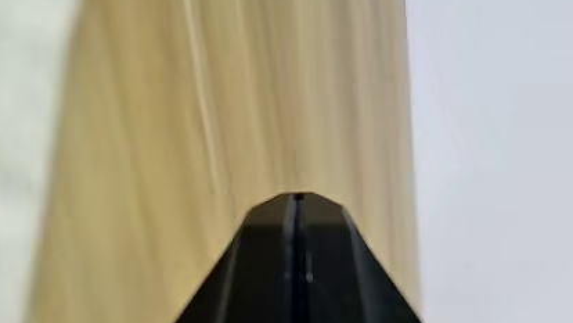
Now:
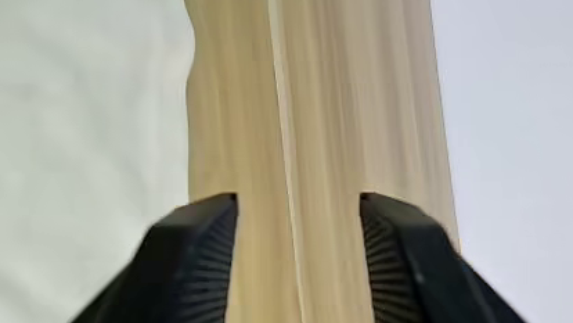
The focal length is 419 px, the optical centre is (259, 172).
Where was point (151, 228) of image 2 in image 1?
on the gripper
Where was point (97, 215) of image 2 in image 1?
out of view
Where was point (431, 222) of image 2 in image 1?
on the gripper
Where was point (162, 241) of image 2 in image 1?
on the gripper
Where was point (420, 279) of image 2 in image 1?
on the gripper
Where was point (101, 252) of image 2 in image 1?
out of view
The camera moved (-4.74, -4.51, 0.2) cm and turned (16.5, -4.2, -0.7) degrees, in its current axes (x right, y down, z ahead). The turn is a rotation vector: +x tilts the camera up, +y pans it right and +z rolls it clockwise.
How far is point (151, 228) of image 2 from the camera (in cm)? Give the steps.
Same point in image 1: it moves with the camera, so can't triangulate
Estimated depth ≈ 7.5 cm
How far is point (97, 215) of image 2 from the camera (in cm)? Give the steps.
Same point in image 1: out of view, so can't triangulate
Estimated depth ≈ 16.9 cm
